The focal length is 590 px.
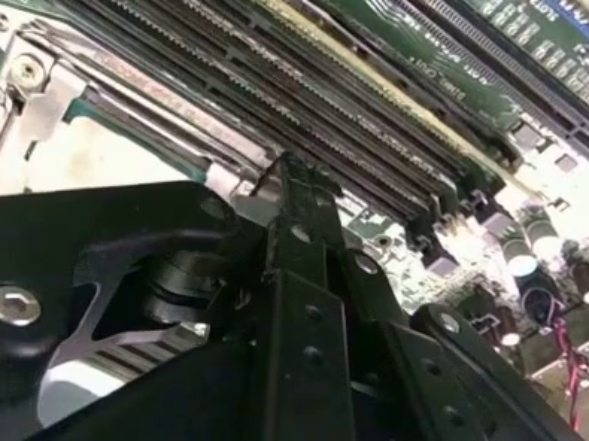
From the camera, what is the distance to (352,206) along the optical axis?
0.180 metres

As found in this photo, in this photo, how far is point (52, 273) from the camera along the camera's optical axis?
7.6 cm

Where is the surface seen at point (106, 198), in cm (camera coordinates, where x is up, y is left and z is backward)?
(0.4, 3.1, -9.7)

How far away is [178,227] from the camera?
101 millimetres

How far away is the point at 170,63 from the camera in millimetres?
152

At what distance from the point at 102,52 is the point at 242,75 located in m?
0.037

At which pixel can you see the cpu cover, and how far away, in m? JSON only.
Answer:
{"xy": [27, 93], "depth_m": 0.155}

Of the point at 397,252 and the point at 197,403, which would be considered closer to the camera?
the point at 197,403

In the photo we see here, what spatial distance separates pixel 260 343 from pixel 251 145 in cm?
9.1

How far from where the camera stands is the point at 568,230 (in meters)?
0.181

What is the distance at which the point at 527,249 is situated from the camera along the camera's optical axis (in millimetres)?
180

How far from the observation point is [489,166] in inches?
6.37

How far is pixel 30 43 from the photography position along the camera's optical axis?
146 mm

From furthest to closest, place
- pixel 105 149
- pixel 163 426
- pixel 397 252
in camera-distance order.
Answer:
pixel 397 252 > pixel 105 149 > pixel 163 426

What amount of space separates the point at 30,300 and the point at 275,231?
56 millimetres

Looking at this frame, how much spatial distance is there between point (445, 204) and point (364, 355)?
7.7 centimetres

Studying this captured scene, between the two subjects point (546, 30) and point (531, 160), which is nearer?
point (546, 30)

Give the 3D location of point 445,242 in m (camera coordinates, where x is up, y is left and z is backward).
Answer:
(-0.006, -0.042, -0.167)
